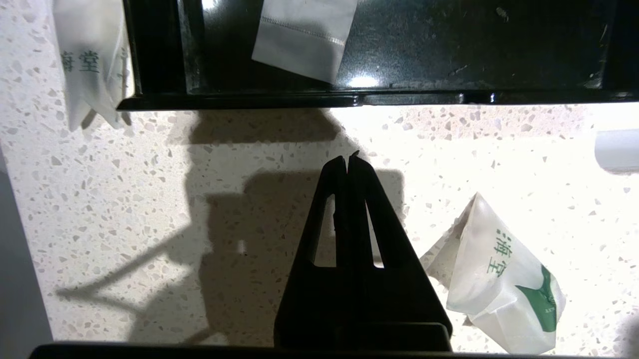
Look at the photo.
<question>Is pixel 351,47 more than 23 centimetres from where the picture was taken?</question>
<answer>no</answer>
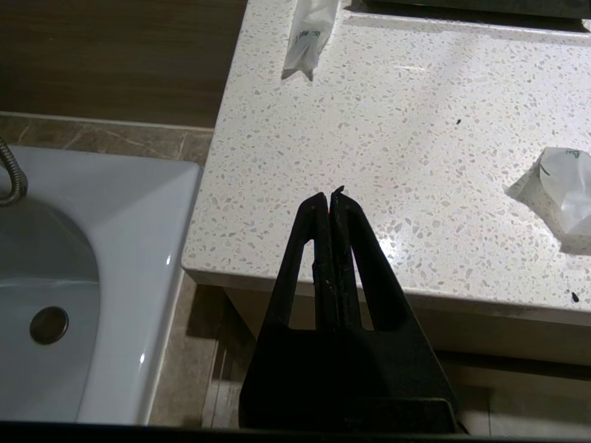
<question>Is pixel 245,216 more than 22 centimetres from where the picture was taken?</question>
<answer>yes</answer>
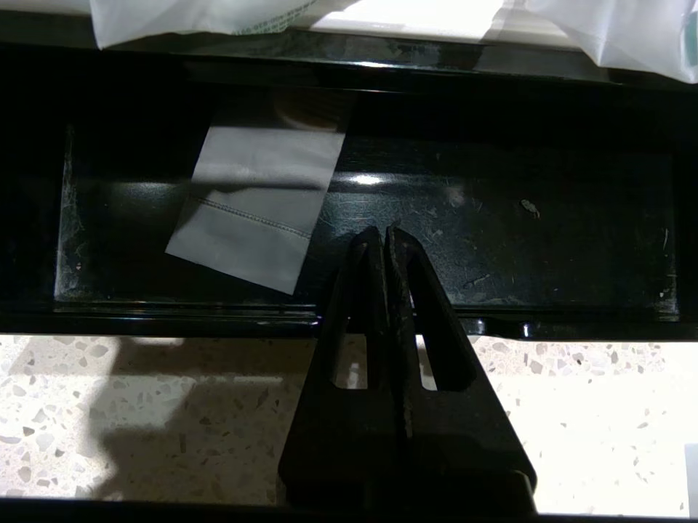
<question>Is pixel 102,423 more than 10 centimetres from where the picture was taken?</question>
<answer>yes</answer>
